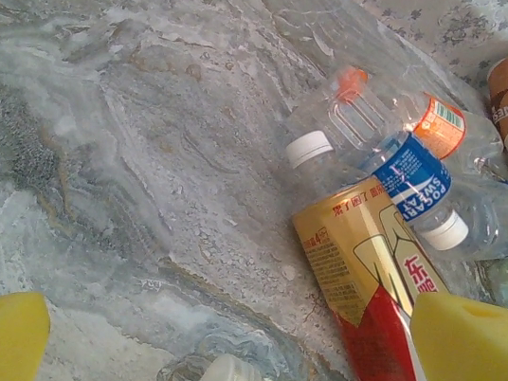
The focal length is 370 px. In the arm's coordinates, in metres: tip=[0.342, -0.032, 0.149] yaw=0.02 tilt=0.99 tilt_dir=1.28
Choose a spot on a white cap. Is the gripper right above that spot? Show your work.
White cap: at (315, 144)
Spot straight below the gripper: (126, 341)
Error right in the picture ≈ 0.101 m
Error up in the picture ≈ 0.121 m
Picture right, in the arm's axes = (cos(yaw), sin(yaw)) = (cos(0.02), sin(0.02)) = (1.000, 0.020)
Picture up, in the arm's axes = (-sin(yaw), cos(yaw)) = (-0.020, 1.000)
Move = error right × picture right + error up × picture up = 0.101 × (1.000, 0.020) + 0.121 × (-0.020, 1.000) = (0.099, 0.123) m
Goal = tip + move = (0.342, -0.032) + (0.099, 0.123) = (0.441, 0.091) m
Length of the move = √(0.099² + 0.123²) = 0.158 m
Lined up (within 0.02 m)? 0.158 ≥ 0.02, so no
